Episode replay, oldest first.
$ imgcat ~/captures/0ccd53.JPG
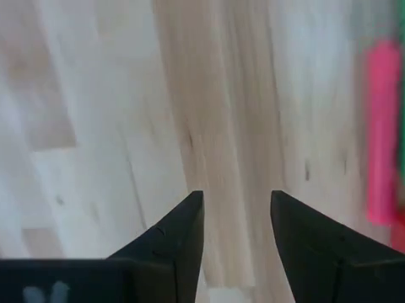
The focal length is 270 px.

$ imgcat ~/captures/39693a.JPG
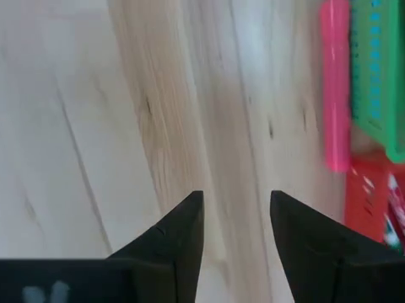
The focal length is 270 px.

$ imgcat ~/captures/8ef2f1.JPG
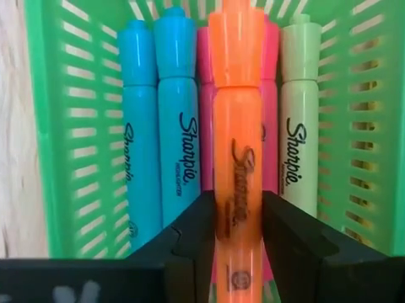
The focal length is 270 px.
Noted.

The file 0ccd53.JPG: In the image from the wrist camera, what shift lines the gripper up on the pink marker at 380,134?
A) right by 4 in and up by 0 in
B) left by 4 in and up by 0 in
A
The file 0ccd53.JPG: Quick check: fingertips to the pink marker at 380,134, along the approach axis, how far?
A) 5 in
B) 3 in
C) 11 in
B
